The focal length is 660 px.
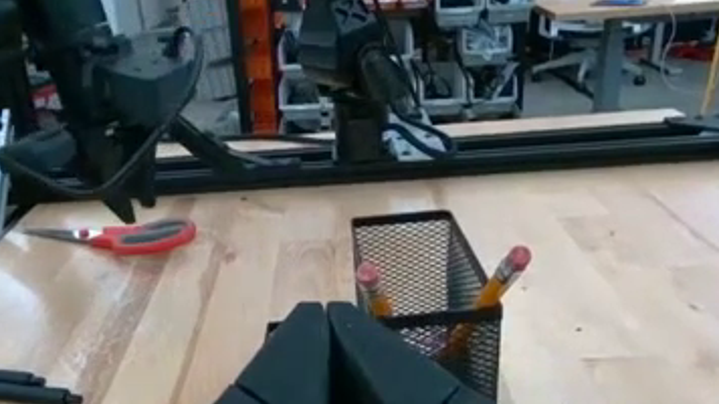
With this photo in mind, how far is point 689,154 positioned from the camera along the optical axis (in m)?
0.677

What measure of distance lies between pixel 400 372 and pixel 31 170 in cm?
41.8

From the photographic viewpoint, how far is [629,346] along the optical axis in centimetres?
40.7

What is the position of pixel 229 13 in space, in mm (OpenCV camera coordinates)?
(-500, -718, 2471)

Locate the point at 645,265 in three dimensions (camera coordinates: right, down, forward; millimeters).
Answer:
(197, 45, 495)

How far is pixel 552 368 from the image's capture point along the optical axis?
39.0 centimetres

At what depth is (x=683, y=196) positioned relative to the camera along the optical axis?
59.7 centimetres

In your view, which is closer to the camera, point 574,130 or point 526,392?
point 526,392

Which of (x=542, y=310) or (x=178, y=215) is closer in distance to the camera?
(x=542, y=310)

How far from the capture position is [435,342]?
25.8 cm

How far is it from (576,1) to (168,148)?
6.510 ft

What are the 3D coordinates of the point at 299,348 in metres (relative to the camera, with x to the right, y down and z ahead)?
(-0.008, 0.019, 0.085)

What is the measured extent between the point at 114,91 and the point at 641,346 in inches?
14.90

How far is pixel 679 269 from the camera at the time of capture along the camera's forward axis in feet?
1.598

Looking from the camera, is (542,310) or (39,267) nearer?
(542,310)

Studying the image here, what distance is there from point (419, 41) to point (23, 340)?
1.953 metres

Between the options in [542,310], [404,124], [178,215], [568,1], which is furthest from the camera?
[568,1]

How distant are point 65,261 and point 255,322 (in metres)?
0.205

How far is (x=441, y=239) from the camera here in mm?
326

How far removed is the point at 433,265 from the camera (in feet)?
1.074

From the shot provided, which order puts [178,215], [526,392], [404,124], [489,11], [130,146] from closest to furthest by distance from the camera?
1. [526,392]
2. [130,146]
3. [178,215]
4. [404,124]
5. [489,11]

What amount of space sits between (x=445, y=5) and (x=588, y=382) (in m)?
1.882

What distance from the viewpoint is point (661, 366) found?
389mm
